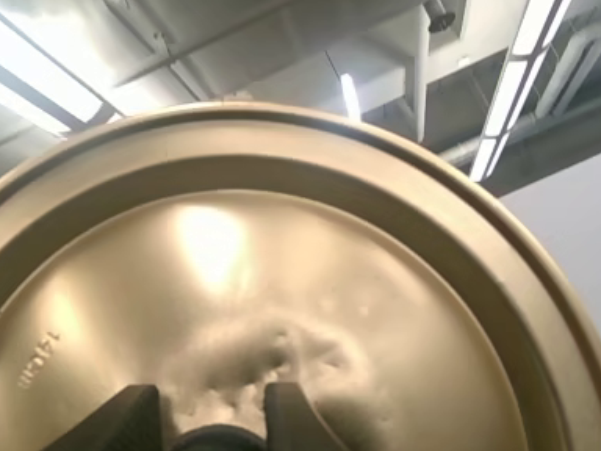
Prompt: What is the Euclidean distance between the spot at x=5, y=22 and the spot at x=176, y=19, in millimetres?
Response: About 492 mm

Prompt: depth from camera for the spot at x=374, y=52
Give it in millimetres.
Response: About 3028 mm

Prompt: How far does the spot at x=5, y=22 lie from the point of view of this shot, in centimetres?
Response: About 164.4 cm

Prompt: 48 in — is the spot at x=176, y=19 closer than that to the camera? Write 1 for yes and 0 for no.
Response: 0

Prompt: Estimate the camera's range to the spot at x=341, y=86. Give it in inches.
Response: About 124.5 in

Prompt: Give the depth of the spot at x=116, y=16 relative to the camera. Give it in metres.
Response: About 1.810 m

